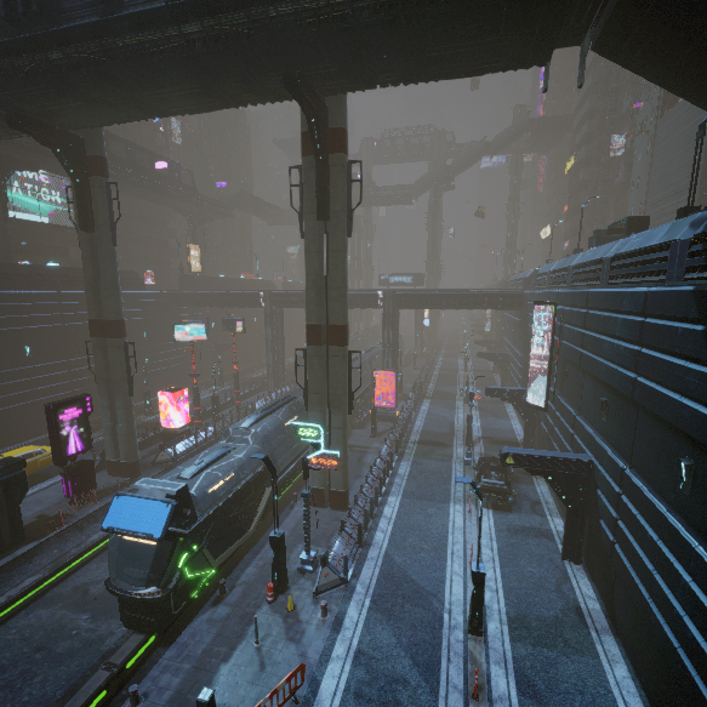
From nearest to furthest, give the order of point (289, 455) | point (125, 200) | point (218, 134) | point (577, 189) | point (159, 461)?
point (289, 455) < point (159, 461) < point (125, 200) < point (577, 189) < point (218, 134)

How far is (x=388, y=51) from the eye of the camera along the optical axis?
46.2ft

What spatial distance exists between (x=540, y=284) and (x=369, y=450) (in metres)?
19.6

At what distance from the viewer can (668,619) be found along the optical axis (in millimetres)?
9801

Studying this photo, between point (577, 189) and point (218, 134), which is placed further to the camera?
point (218, 134)

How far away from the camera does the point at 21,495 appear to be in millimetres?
18451

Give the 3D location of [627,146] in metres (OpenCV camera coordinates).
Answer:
(32.90, -24.78, 46.95)

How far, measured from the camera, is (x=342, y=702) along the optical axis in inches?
435

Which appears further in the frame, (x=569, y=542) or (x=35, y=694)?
(x=569, y=542)

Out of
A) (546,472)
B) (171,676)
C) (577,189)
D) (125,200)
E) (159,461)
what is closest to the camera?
(171,676)

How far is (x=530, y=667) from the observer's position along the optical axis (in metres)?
12.0

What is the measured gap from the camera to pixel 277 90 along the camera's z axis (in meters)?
16.8

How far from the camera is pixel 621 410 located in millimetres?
13976

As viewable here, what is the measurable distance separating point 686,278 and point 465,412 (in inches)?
1127

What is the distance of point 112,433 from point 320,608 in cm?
1804

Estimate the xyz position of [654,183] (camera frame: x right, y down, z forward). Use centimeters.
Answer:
(2793, -1568, 3619)

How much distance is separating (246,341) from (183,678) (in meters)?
54.7

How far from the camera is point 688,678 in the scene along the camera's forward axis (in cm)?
886

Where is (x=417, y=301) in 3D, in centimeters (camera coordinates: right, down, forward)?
(644, -513, 3880)

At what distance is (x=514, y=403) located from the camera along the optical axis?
28121mm

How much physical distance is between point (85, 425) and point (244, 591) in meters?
14.0

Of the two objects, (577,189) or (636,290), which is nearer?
(636,290)

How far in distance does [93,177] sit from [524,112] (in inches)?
3254
